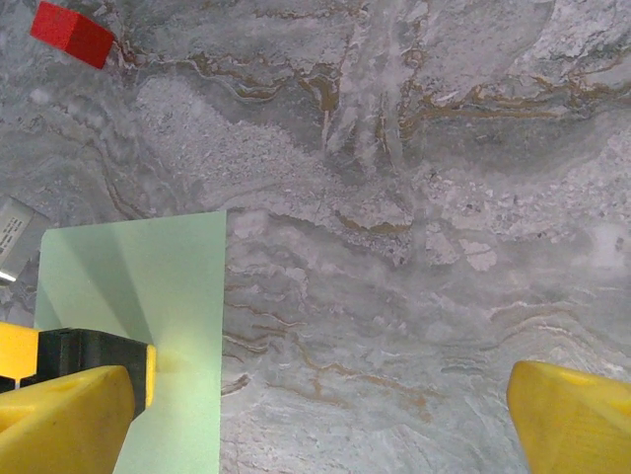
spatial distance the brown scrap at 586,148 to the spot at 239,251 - Brown scrap not visible
